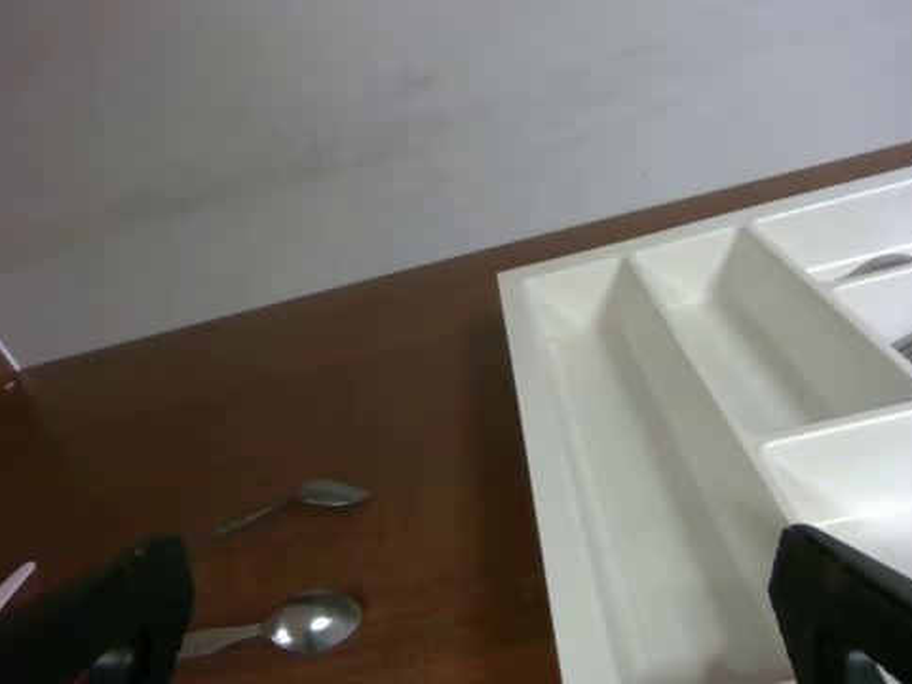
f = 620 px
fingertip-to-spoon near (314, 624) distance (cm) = 22.6
